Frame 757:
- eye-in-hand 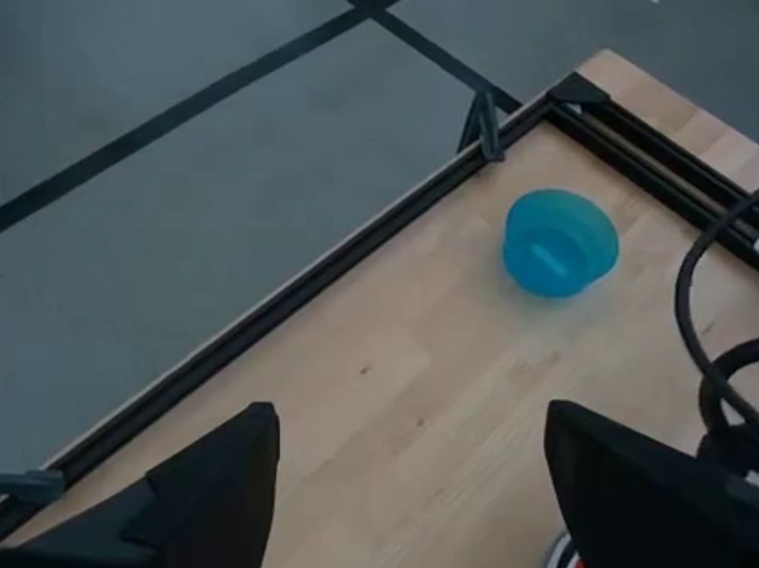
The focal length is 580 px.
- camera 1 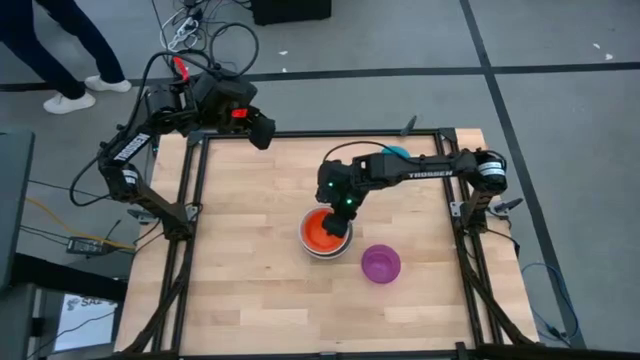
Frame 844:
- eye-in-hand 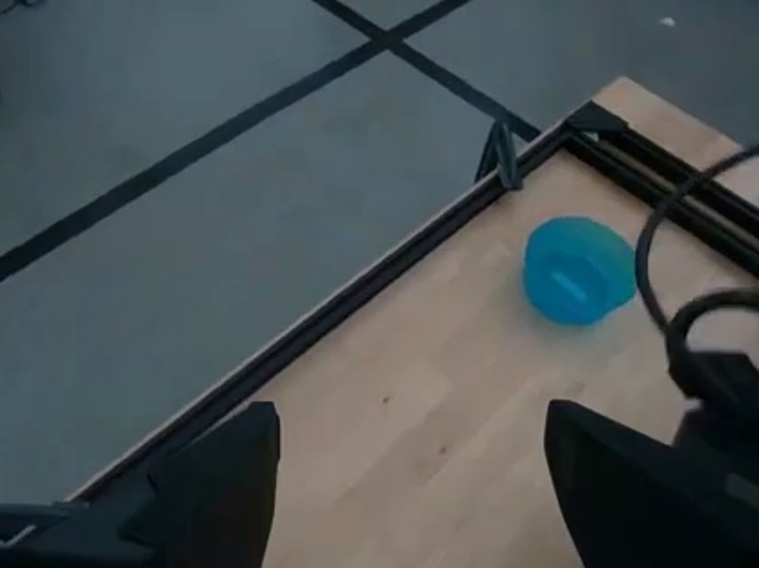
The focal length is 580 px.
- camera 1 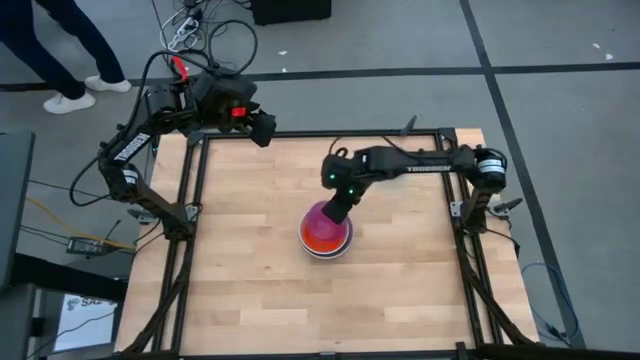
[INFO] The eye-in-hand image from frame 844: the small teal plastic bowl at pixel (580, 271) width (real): 11.6 cm
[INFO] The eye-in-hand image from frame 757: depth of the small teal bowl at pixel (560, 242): 63.4 cm
